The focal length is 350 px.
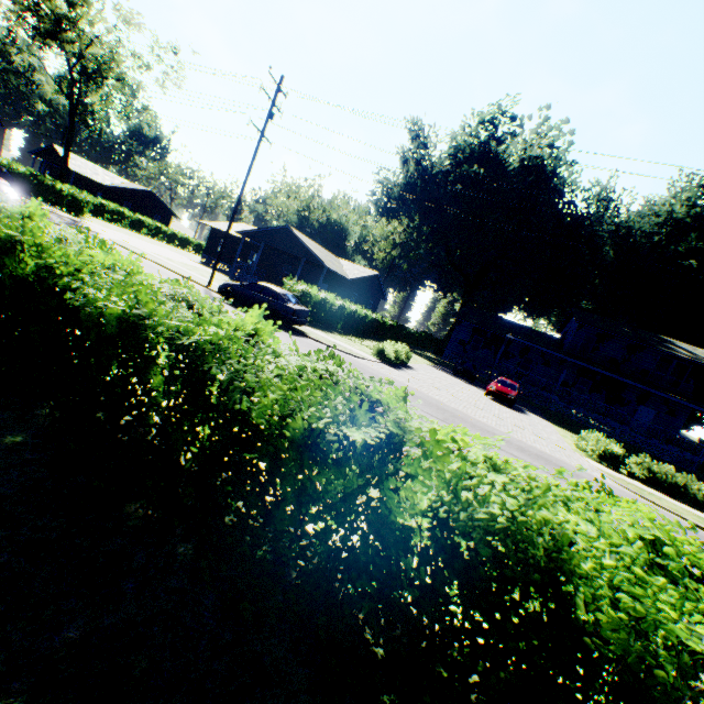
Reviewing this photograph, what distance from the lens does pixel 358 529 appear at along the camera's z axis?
2680 millimetres

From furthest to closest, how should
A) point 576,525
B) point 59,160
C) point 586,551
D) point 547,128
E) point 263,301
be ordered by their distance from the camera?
point 59,160, point 547,128, point 263,301, point 576,525, point 586,551

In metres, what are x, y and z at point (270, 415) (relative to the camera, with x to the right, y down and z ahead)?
(-0.56, 0.43, 2.39)

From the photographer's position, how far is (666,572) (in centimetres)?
201

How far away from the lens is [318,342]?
1714 cm

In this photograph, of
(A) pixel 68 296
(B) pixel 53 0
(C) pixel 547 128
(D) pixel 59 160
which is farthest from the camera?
(D) pixel 59 160

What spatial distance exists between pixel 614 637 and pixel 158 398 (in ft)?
10.8

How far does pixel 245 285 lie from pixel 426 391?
10.3 metres

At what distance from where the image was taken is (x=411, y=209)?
177 feet

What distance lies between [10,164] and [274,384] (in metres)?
51.7

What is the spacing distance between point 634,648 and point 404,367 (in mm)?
20092

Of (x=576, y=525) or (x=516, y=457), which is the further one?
(x=516, y=457)

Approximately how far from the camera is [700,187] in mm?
44781

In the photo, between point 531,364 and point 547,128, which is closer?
point 531,364

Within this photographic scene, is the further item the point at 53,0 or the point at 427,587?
the point at 53,0

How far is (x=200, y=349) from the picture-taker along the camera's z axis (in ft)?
9.09

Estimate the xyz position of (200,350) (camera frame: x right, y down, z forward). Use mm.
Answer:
(-1193, -13, 2777)

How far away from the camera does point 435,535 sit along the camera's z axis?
199 centimetres

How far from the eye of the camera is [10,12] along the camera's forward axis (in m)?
34.0

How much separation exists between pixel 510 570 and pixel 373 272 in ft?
128

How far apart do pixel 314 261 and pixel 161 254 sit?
1294cm

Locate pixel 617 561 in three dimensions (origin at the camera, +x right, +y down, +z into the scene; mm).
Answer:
(1387, 1094, 1838)

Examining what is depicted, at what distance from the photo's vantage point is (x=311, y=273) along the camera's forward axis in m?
37.4
